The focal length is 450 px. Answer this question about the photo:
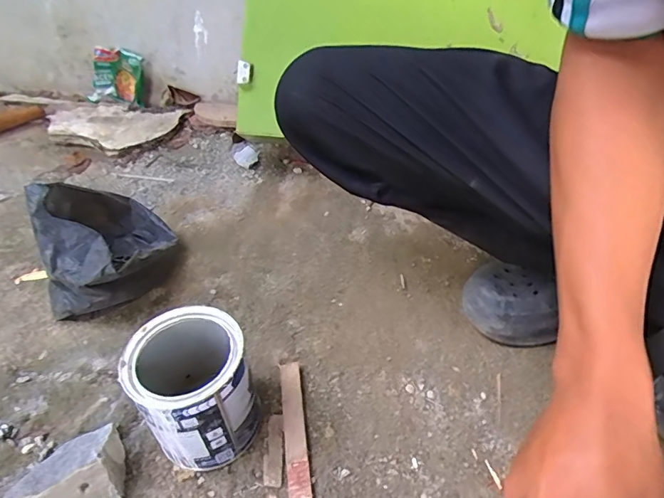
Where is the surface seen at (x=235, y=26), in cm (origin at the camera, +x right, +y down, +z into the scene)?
(-23.3, -53.7, 109.7)

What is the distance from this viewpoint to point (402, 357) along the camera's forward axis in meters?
0.56

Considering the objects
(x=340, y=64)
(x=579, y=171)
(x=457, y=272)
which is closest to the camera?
(x=579, y=171)

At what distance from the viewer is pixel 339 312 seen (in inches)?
24.27

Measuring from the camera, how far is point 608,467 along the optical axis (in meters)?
0.24

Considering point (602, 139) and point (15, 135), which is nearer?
point (602, 139)

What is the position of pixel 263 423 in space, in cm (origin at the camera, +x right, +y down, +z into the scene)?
(-7.5, 19.0, 49.4)

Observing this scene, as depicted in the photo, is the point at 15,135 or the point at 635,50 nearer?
the point at 635,50

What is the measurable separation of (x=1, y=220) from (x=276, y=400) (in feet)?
1.83

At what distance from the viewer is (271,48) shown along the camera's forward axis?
76.4 centimetres

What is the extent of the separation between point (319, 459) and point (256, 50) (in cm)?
63.4

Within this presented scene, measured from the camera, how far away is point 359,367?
55.3cm

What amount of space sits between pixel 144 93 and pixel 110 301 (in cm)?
62.4

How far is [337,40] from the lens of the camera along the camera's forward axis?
2.520 feet

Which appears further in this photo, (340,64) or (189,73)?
(189,73)

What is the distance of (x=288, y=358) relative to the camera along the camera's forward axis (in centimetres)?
56.0

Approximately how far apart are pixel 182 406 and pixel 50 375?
0.27 metres

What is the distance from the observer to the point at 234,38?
43.15 inches

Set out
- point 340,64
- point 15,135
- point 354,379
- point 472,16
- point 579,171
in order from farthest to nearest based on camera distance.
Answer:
point 15,135
point 472,16
point 354,379
point 340,64
point 579,171

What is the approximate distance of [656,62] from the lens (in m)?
0.30

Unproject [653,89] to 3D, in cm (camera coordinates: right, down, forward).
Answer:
(21.0, -10.4, 29.7)

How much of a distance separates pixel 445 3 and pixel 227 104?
496 millimetres

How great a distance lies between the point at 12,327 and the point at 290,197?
0.44 meters
